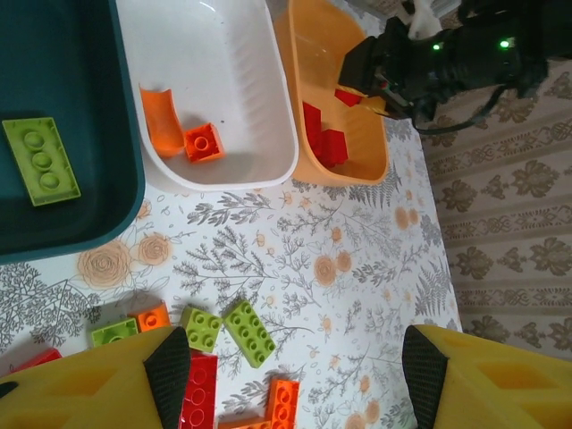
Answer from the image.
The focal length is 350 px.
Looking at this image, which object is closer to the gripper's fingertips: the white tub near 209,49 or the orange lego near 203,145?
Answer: the orange lego
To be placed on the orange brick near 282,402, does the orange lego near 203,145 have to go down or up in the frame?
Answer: down
